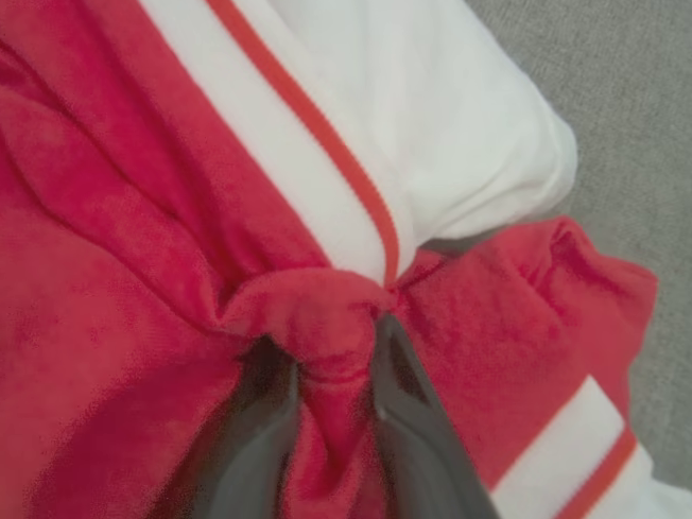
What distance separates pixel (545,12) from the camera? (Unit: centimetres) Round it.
17 cm
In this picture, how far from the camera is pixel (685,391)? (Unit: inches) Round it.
6 in
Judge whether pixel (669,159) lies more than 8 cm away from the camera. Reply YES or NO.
YES
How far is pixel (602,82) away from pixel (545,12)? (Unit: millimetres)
30 mm
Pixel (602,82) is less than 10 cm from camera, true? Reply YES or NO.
NO
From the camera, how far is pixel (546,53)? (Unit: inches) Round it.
6 in
